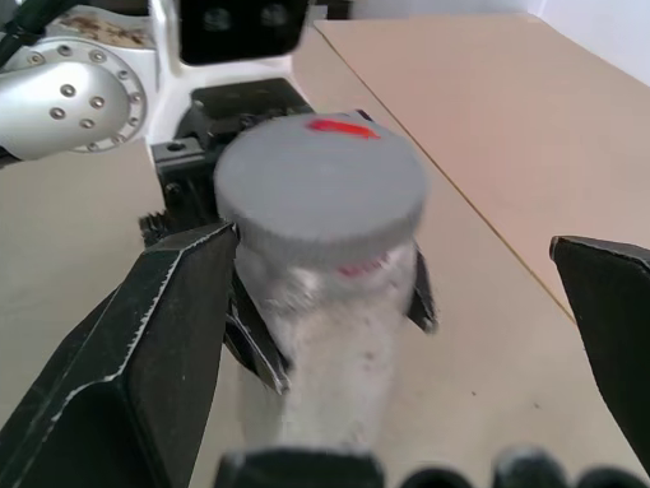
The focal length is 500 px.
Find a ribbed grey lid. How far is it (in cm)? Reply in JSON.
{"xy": [321, 190], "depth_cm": 11.2}
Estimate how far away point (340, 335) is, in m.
0.12
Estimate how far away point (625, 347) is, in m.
0.08
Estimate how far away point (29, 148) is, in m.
0.22
